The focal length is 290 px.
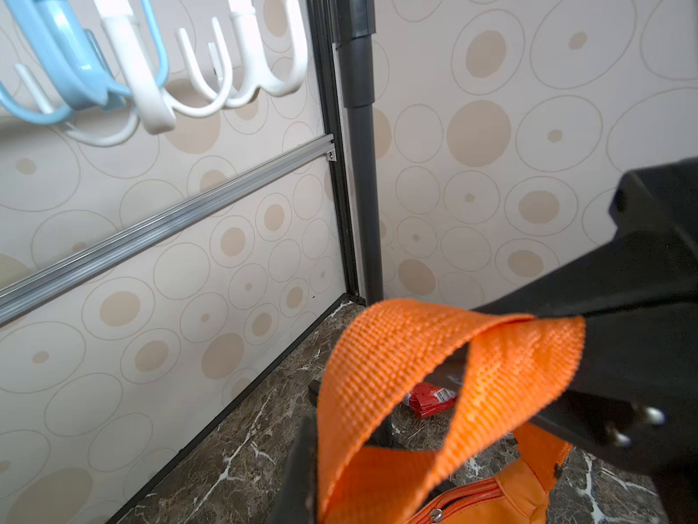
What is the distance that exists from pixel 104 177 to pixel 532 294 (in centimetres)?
51.3

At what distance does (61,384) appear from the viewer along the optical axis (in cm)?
40.6

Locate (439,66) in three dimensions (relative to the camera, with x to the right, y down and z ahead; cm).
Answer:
(15.4, -31.9, 52.7)

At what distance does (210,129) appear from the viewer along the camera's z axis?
1.597 ft

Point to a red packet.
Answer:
(429, 398)

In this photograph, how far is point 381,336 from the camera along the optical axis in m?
0.07

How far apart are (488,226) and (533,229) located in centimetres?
7.4

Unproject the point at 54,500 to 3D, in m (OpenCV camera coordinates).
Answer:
(-0.488, 0.369, 0.435)

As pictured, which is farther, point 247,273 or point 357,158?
point 247,273

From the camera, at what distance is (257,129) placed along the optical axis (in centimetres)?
56.1

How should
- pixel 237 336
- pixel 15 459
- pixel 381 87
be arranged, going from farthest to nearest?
pixel 237 336 → pixel 381 87 → pixel 15 459

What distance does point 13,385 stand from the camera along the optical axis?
0.36 metres

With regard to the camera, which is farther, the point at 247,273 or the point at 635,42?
the point at 247,273

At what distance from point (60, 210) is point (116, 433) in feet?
1.26

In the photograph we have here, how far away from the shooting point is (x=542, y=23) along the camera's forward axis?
431 millimetres

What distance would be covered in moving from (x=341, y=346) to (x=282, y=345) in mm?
750

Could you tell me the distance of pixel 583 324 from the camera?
8.8 centimetres

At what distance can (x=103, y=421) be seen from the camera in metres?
0.47
